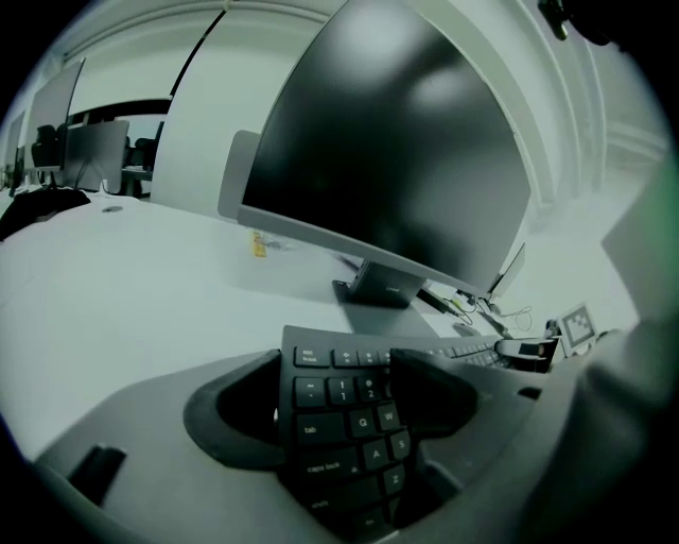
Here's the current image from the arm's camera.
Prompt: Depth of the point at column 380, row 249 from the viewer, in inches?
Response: About 6.6 in

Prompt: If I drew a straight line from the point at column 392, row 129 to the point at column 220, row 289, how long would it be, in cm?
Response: About 28.2 cm

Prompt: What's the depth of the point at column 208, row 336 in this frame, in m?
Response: About 0.137 m

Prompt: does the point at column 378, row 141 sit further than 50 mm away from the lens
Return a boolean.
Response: True

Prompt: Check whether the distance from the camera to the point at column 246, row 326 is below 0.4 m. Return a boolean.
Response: True

